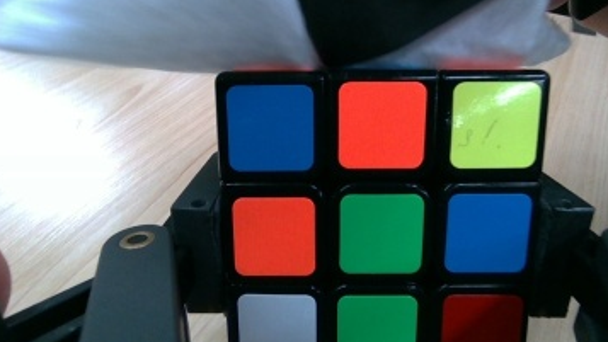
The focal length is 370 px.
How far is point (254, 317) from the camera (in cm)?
7.3
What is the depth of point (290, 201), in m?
0.069
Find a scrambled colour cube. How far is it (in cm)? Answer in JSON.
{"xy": [380, 222], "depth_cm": 6.9}
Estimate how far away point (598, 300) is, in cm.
6.4
